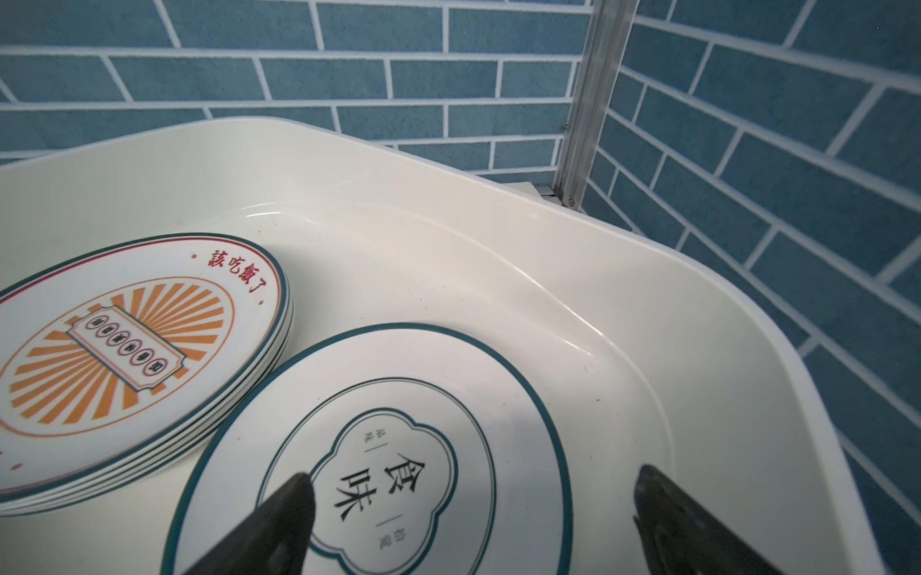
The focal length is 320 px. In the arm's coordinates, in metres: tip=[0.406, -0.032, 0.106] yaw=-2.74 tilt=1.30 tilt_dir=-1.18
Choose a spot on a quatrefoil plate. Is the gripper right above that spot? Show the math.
Quatrefoil plate: at (399, 398)
Spot straight below the gripper: (460, 555)
Offset right in the picture ≈ -0.040 m
Offset up in the picture ≈ 0.075 m
Picture right, in the arm's axes = (cos(yaw), sin(yaw)) = (cos(-2.74), sin(-2.74)) = (-0.920, -0.391)
Picture up, in the arm's axes = (-sin(yaw), cos(yaw)) = (0.391, -0.920)
Move = offset right × picture right + offset up × picture up = -0.040 × (-0.920, -0.391) + 0.075 × (0.391, -0.920) = (0.066, -0.053) m
New position = tip + move = (0.406, -0.032) + (0.066, -0.053) = (0.472, -0.085) m
Length of the move = √(0.066² + (-0.053)²) = 0.085 m
Lined up (within 0.02 m)? 0.085 ≥ 0.02, so no
